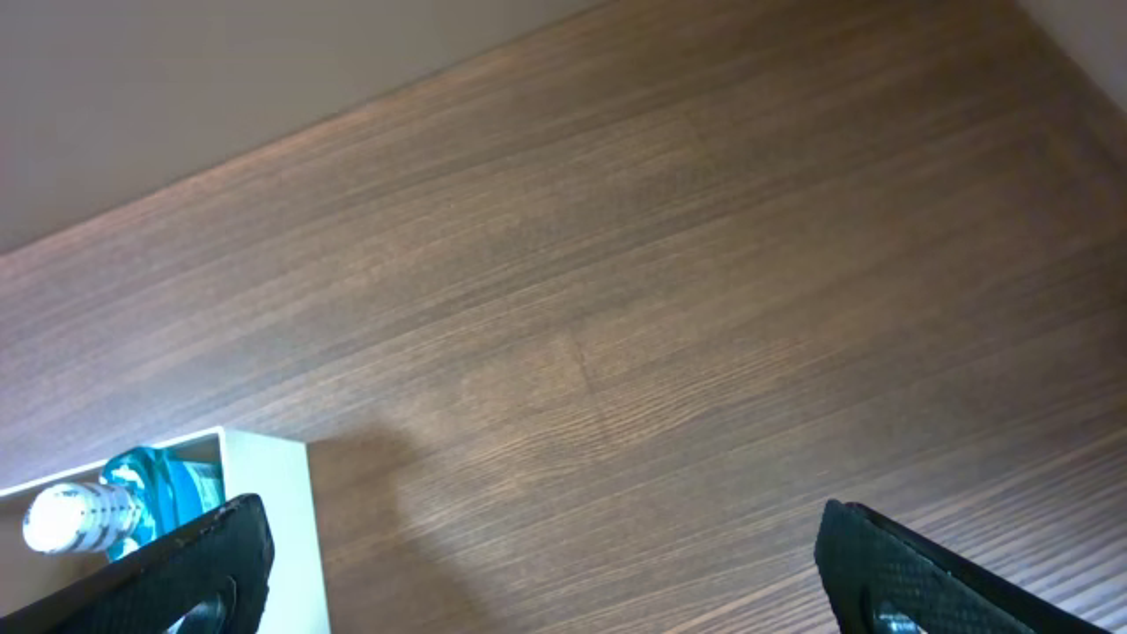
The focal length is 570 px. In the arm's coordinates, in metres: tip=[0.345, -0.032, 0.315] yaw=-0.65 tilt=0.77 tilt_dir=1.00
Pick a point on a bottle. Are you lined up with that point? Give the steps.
Bottle: at (159, 490)
Spot straight below the gripper: (593, 517)
Error right in the picture: about -0.235 m
Error up in the picture: about 0.012 m
Picture right, in the arm's axes = (cos(yaw), sin(yaw)) = (cos(-0.65), sin(-0.65)) = (0.796, -0.605)
Picture up, in the arm's axes = (-sin(yaw), cos(yaw)) = (0.605, 0.796)
Move = error right * picture right + error up * picture up = -0.235 * (0.796, -0.605) + 0.012 * (0.605, 0.796) = (-0.180, 0.152) m
Goal = tip + move = (0.345, -0.032) + (-0.180, 0.152) = (0.165, 0.120) m
Distance to move = sqrt((-0.180)^2 + 0.152^2) = 0.236 m
Lined up (within 0.02 m)? 0.236 >= 0.02, so no
